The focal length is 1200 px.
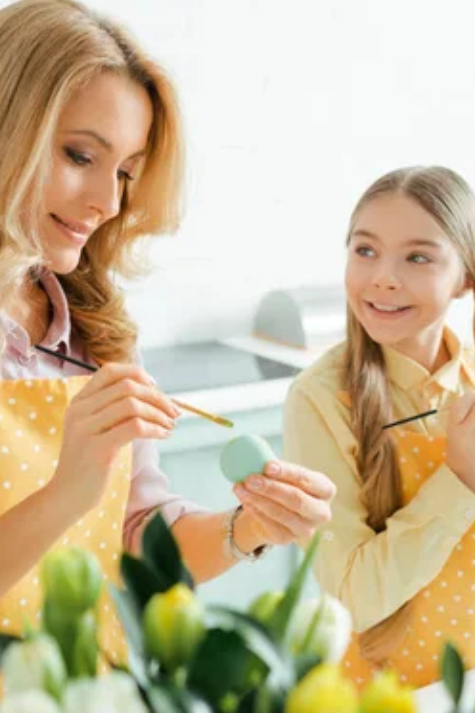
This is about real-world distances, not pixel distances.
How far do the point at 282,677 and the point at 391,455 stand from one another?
1200mm

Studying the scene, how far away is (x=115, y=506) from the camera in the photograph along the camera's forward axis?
1470mm

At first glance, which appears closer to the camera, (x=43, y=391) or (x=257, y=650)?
(x=257, y=650)

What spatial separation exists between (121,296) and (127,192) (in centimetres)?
15

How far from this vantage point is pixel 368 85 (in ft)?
11.5

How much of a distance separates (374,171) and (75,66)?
7.66 feet

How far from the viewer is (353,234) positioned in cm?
188

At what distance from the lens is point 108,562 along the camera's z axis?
1.44 meters

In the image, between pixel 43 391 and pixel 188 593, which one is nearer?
pixel 188 593

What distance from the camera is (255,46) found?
10.5ft

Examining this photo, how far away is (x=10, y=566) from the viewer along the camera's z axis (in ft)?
3.92

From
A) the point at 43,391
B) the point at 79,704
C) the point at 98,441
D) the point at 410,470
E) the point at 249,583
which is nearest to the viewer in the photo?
the point at 79,704

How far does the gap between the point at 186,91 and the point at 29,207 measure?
178 centimetres

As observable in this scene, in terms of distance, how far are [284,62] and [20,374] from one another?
6.67 feet

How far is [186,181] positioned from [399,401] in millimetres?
562

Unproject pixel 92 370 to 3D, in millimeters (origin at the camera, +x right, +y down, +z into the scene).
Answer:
(-184, 18, 1526)

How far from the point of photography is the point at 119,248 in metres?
1.56

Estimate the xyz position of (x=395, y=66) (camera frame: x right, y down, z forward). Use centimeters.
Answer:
(47, -86, 358)

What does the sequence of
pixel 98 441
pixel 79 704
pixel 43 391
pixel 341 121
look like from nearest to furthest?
pixel 79 704, pixel 98 441, pixel 43 391, pixel 341 121

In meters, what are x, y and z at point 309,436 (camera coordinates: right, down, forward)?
(0.11, 0.12, 1.80)

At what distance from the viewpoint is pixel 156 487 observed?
1583 millimetres

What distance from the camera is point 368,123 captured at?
139 inches
